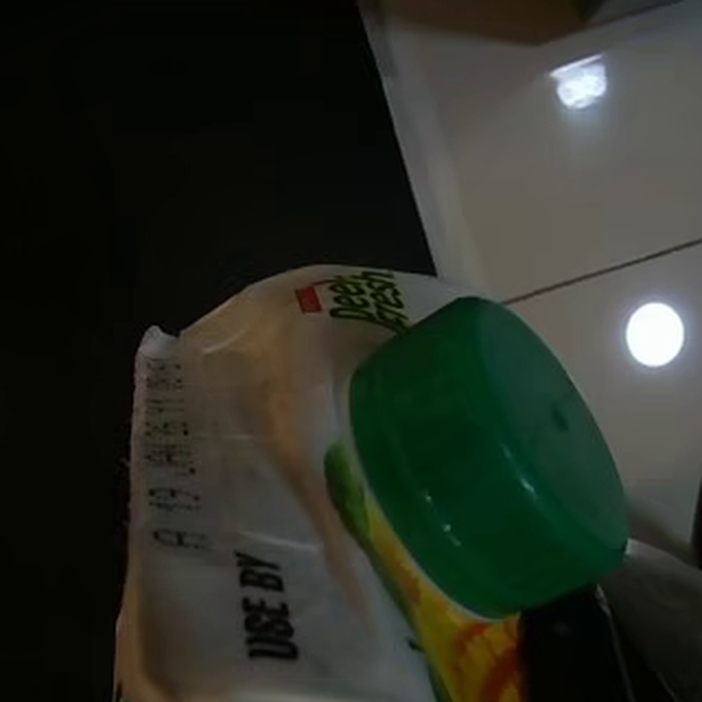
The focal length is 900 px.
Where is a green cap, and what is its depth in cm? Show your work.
Position in the image: (488, 466)
Endpoints: (409, 333), (563, 590)
Span in pixels = √((563 - 409)² + (590 - 333)²) = 300 px
Physical span ≈ 2.5 cm
Depth = focal length · physical span / span in pixels = 900 · 2.5 / 300 = 7.5 cm
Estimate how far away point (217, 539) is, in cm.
6.9
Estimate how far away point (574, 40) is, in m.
0.623
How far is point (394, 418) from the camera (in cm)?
7.3
